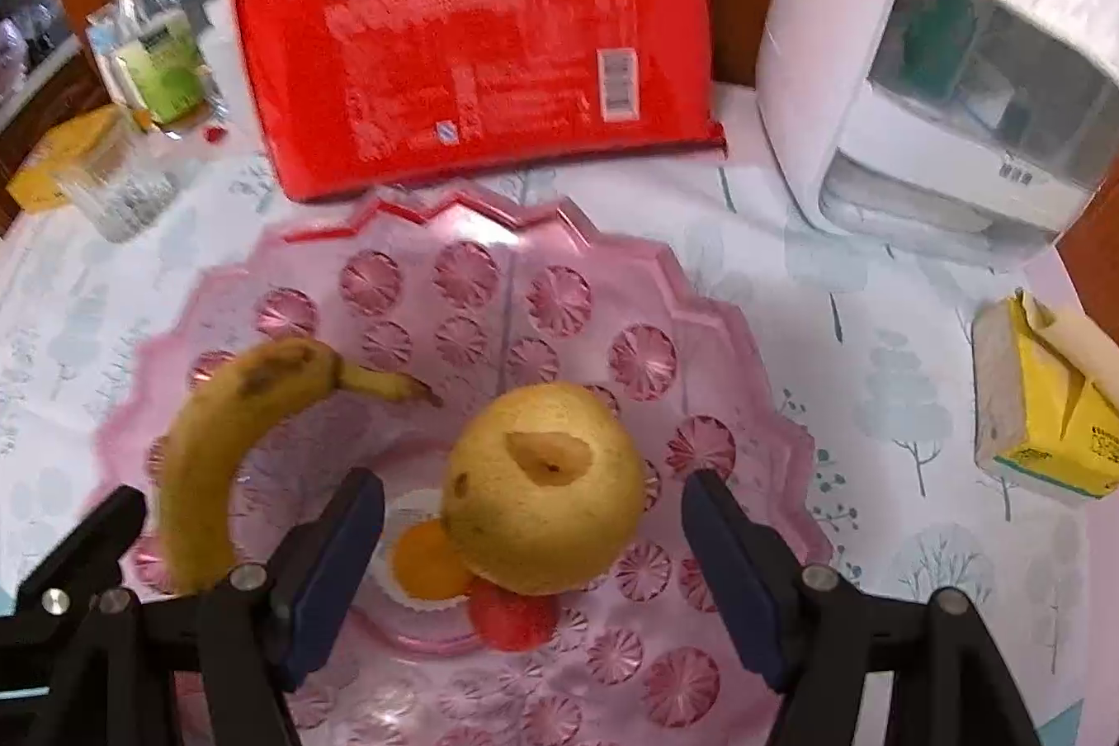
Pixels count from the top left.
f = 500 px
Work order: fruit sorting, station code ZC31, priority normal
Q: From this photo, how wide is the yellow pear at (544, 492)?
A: To fit around the yellow pear at (544, 492), the fingers should spread 66 mm.
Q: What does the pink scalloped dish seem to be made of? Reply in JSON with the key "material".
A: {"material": "clear plastic or glass"}
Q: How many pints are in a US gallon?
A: 8 pints
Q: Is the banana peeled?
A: No, it isn't.
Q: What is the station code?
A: ZC31
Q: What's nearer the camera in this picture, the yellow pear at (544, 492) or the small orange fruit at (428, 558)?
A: Measured from the camera, the closer of the yellow pear at (544, 492) and the small orange fruit at (428, 558) is the yellow pear.
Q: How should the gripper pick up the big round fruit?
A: Close the jaws gently around its sides so it doesn't bruise.
